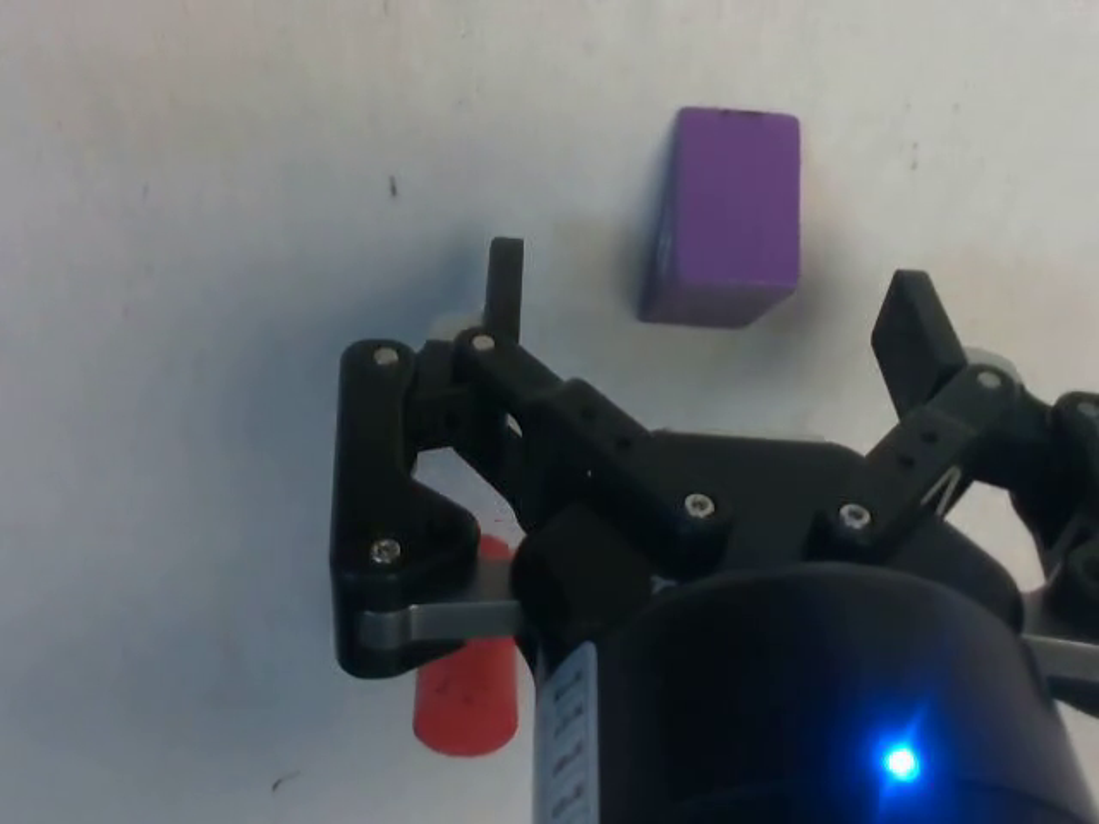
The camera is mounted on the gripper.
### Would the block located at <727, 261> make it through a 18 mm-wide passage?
No.

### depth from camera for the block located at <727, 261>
~0.235 m.

